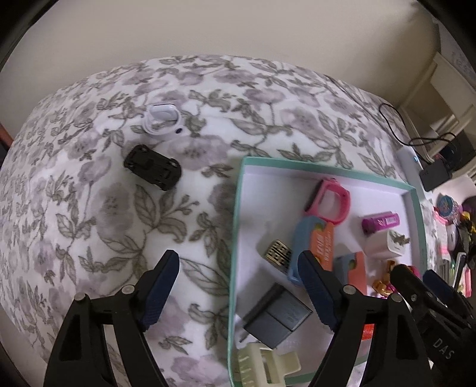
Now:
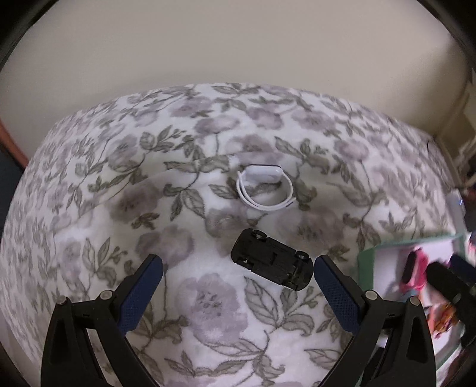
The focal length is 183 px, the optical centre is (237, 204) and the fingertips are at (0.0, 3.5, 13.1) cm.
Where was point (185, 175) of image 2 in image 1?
[117, 121]
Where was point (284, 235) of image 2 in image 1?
[172, 154]
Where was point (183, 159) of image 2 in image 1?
[120, 112]
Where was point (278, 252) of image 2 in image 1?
[155, 159]
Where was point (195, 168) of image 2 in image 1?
[123, 116]
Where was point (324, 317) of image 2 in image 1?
[197, 226]
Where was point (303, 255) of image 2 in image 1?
[174, 162]
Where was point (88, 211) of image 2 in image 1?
[54, 156]
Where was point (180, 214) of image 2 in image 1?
[108, 147]
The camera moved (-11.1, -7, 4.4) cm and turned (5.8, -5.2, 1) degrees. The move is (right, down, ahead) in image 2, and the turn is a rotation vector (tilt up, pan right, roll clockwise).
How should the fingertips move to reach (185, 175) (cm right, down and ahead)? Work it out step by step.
Same point in image 1: (117, 121)
Lens distortion: too large to triangulate
Estimated depth: about 20.9 cm
Right of the camera: about -6.1 cm
Down from the camera: about -3.5 cm
From the fingertips = (right, down, depth) - fingertips = (-6.1, -3.5, 20.9) - (0.0, 3.5, 13.1) = (-6.1, -7.0, 7.8) cm
Would the fingertips close on that exact spot? no
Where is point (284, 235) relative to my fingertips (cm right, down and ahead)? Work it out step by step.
Same point in image 1: (172, 154)
Lens distortion: too large to triangulate
Estimated depth: about 18.1 cm
Right of the camera: about 4.8 cm
Down from the camera: about 3.1 cm
From the fingertips = (right, down, depth) - fingertips = (4.8, 3.1, 18.1) - (0.0, 3.5, 13.1) = (4.8, -0.4, 5.0) cm
Would the fingertips close on that exact spot? no
